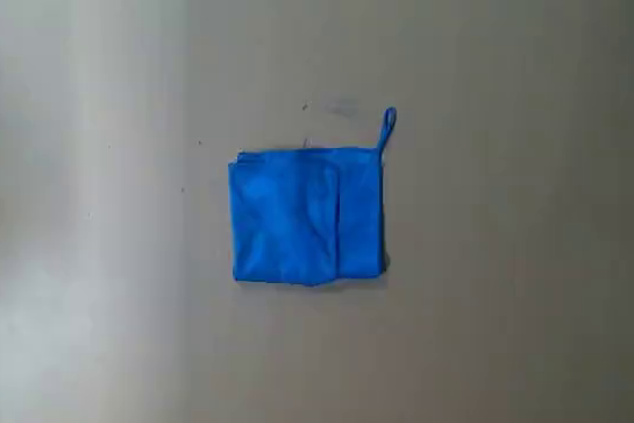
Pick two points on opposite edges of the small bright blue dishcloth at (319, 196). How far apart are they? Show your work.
True size: about 16.9 cm
Opposite edges: (230, 196), (382, 196)
Size in pixels = 382 - 230 = 152 px
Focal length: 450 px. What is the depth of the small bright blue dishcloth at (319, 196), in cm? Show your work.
Distance from the camera = focal length * true size / size in pixels = 450 * 16.9 / 152 = 50.0 cm
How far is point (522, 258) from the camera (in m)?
0.513
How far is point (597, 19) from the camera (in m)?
0.461
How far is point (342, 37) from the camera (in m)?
0.476
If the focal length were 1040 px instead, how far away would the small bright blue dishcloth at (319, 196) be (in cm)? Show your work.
Distance from the camera = focal length * true size / size in pixels = 1040 * 16.9 / 152 = 115.6 cm
